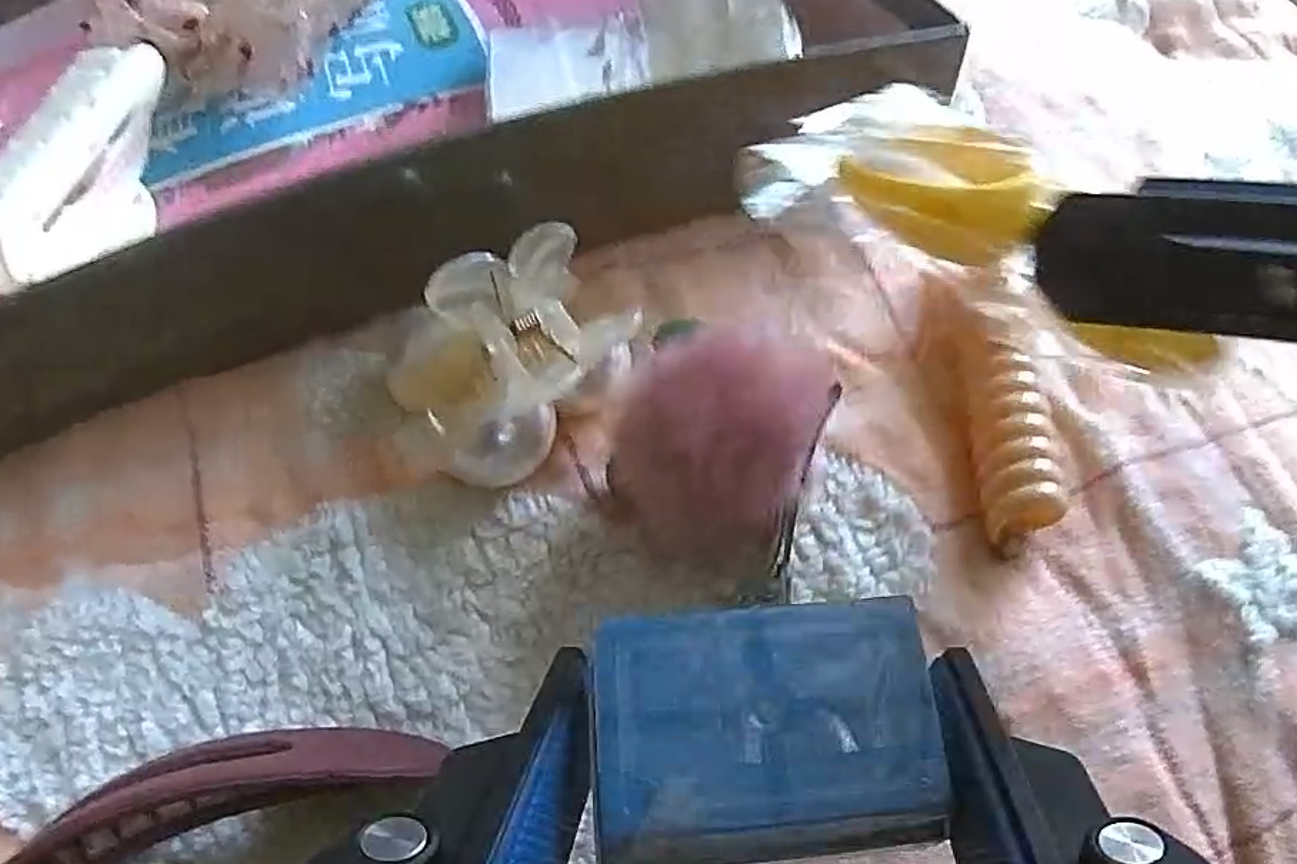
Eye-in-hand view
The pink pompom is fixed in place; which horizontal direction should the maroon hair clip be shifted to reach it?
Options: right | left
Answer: right
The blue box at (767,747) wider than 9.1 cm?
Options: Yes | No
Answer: No
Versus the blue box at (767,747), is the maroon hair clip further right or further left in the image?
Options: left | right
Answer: left
